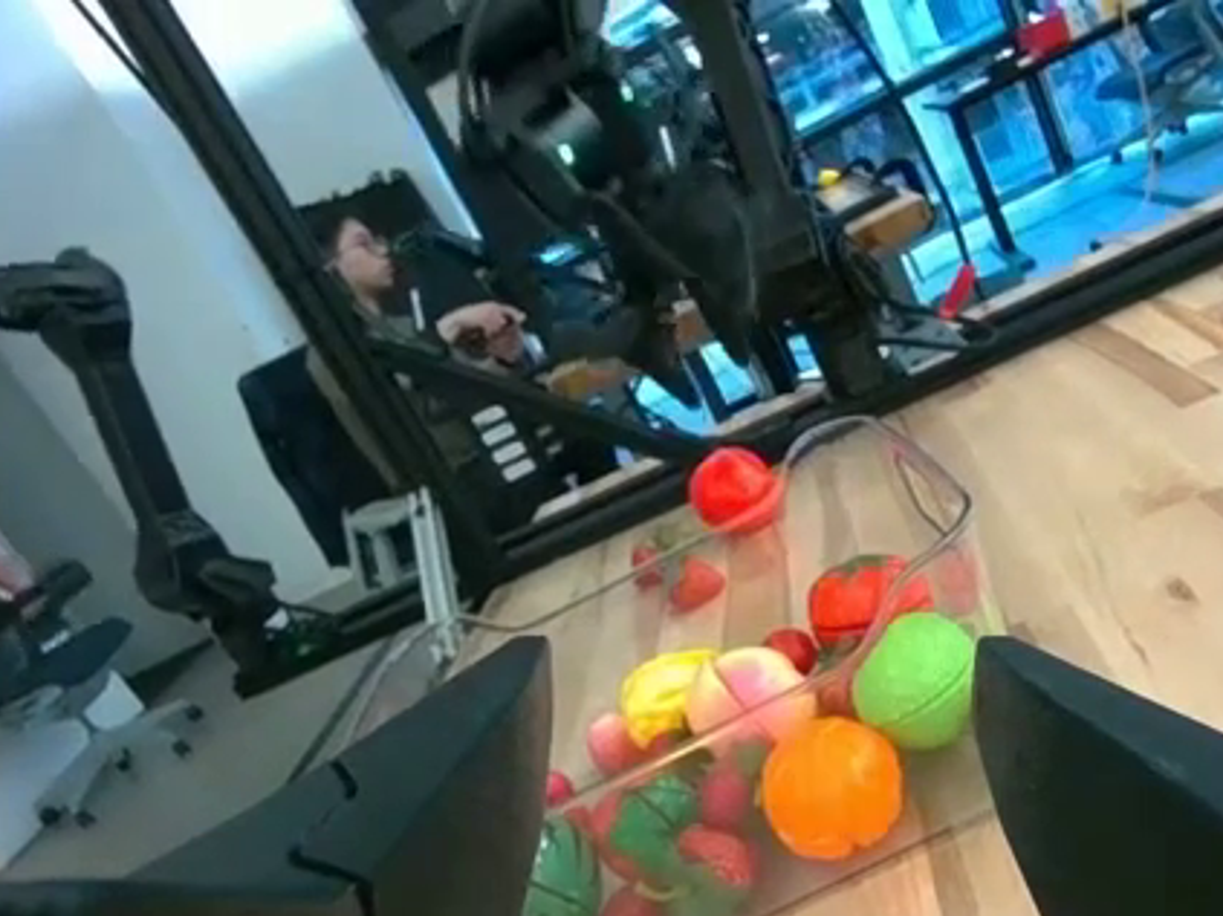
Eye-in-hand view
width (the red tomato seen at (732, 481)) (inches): 2.5
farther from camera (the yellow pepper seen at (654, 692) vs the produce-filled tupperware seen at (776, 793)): yellow pepper
